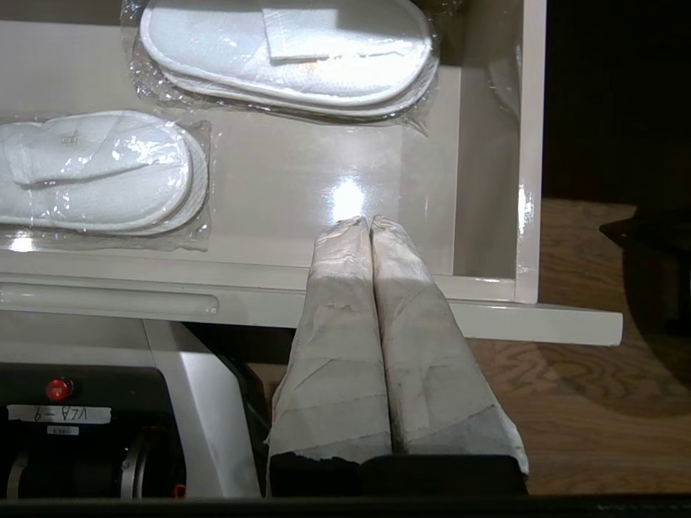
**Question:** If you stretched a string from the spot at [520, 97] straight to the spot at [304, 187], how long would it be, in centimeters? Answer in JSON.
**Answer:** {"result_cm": 21.0}

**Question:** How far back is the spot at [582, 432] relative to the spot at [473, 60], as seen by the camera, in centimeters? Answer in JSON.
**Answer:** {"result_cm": 41.6}

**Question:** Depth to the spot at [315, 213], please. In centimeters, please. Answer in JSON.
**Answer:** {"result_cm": 44.3}

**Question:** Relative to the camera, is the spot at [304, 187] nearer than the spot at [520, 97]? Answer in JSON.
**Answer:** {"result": false}

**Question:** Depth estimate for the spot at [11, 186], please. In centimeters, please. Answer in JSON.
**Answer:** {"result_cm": 39.3}

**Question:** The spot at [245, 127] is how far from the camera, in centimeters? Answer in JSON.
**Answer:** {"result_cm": 44.6}

